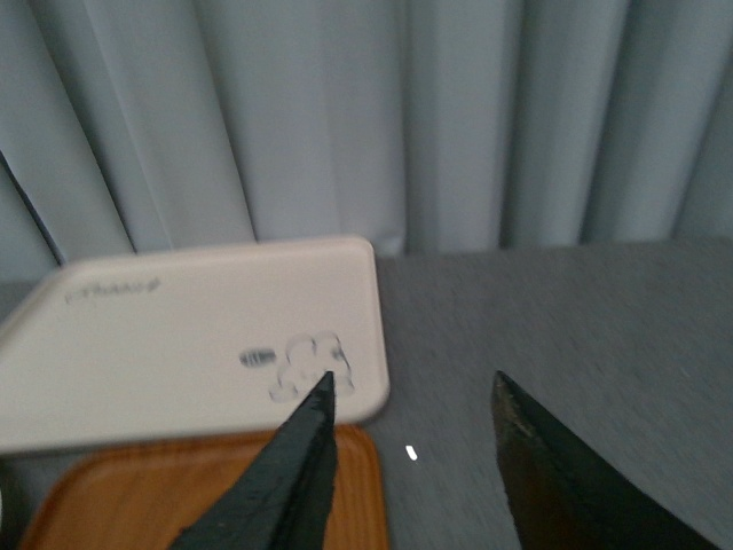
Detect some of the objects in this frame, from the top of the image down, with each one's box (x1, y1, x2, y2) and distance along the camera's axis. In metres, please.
gray curtain: [0, 0, 733, 280], 0.464 m
white tray: [0, 237, 389, 453], 0.438 m
brown tray: [21, 426, 388, 550], 0.309 m

